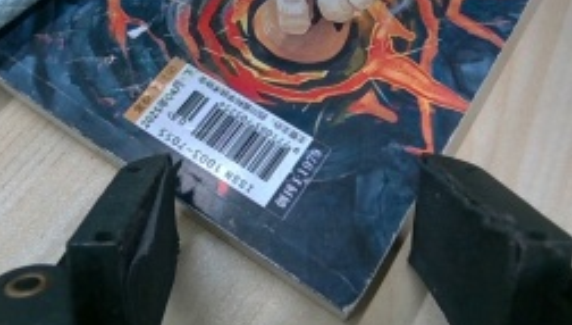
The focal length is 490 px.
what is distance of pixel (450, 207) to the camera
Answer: 8.2 cm
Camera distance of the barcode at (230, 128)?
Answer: 11.1 cm
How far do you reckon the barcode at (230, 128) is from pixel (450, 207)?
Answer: 5.1 cm
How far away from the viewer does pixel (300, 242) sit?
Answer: 10.1 cm
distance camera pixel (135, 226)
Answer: 7.0 cm
